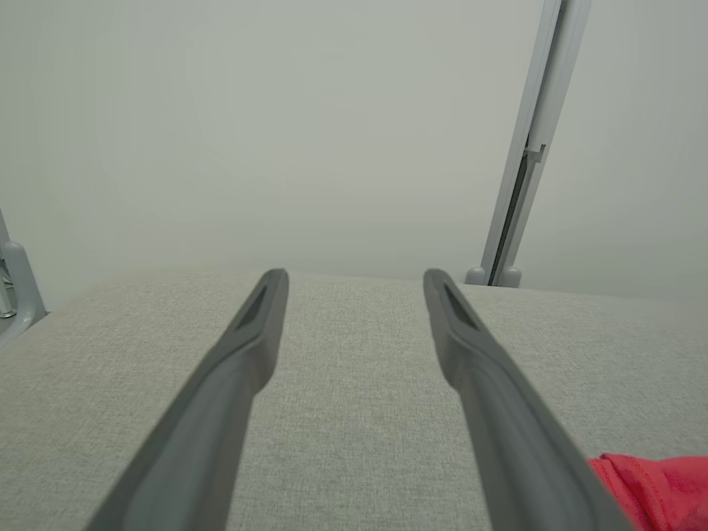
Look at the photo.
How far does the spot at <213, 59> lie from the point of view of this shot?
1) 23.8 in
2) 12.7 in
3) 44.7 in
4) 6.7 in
1

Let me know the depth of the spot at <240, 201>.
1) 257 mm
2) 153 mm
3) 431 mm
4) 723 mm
4

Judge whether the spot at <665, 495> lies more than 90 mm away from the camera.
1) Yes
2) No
1

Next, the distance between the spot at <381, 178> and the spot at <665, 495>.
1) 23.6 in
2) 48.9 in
1

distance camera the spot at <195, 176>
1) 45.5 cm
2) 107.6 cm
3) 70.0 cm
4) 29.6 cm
3

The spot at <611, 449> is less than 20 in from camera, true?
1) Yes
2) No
1

